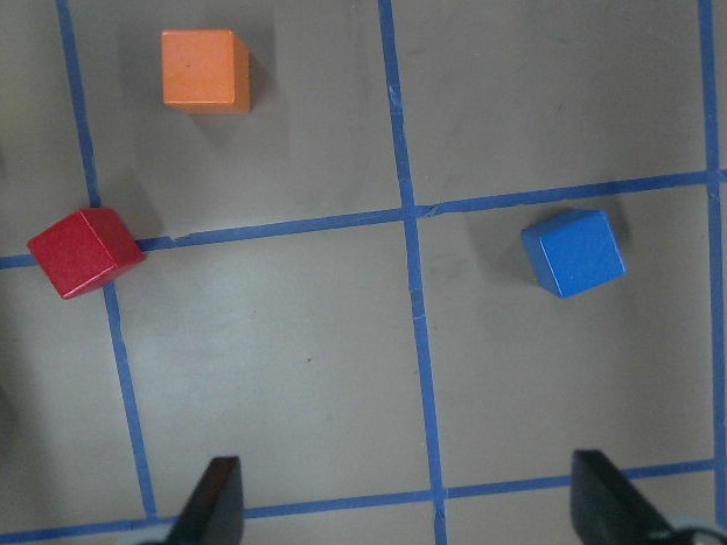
**Question:** Less than 30 inches between the lens and the spot at pixel (146, 465)? Yes or no?
**Answer:** yes

**Question:** the camera and the spot at pixel (277, 431) less than 9.4 inches apart? Yes or no?
**Answer:** no

**Question:** Between the spot at pixel (215, 61) and the spot at pixel (62, 442), what's the distance? (in inches)
**Answer:** around 13.3 inches

